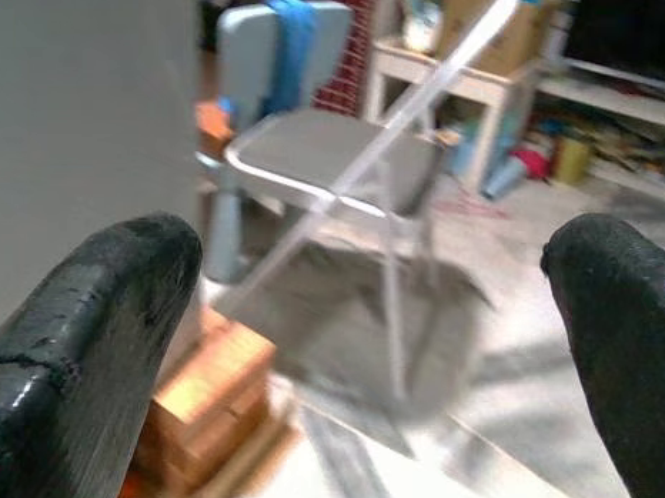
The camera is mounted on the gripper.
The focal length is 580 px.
The camera sees pixel <76, 394> at a depth of six centimetres.
Pixel <313, 425> appears at a camera distance of one hundred five centimetres.
Pixel <324, 415> appears at a camera distance of one hundred seven centimetres.
In this image, the depth of pixel <263, 471> is roughly ninety-seven centimetres.
The actual distance between pixel <181, 243> and pixel <313, 425> is close to one hundred one centimetres.
Of pixel <353, 414> and pixel <368, 170>, the one with the larger depth is pixel <353, 414>.
The camera depth at pixel <181, 243> is ten centimetres.
distance from pixel <263, 471> to pixel <76, 394> is roughly ninety-eight centimetres
